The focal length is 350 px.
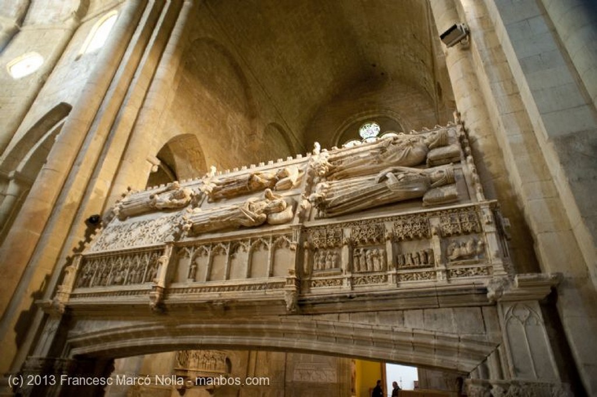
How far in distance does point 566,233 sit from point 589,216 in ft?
1.31

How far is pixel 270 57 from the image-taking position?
47.9ft

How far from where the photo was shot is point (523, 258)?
376 cm

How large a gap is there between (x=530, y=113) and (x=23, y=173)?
12859 millimetres

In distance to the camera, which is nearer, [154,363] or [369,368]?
[154,363]

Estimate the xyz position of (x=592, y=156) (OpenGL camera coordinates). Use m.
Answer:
(2.83, 0.40, -3.39)

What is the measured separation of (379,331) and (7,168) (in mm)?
12130

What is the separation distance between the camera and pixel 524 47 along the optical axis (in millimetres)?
4332

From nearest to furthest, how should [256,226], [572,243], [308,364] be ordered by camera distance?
[572,243], [256,226], [308,364]

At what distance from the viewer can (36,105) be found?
11734 millimetres

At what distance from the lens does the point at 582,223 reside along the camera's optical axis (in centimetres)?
314

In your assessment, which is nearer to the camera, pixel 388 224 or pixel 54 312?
pixel 388 224

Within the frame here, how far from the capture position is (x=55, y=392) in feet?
17.1

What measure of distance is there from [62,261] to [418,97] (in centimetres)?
1521

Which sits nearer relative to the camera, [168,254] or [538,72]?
[538,72]

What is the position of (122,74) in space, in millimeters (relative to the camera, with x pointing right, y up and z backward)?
(-4390, 3094, -8789)

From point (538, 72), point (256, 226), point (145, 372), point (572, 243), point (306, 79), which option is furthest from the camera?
point (306, 79)

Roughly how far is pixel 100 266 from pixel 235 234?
2.72 metres

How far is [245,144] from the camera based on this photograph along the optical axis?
13.7 meters

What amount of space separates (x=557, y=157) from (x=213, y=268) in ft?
14.4

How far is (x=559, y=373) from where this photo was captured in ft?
9.36

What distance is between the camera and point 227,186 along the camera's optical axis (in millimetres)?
6160

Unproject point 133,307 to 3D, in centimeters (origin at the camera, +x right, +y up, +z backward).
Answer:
(-245, -161, -521)
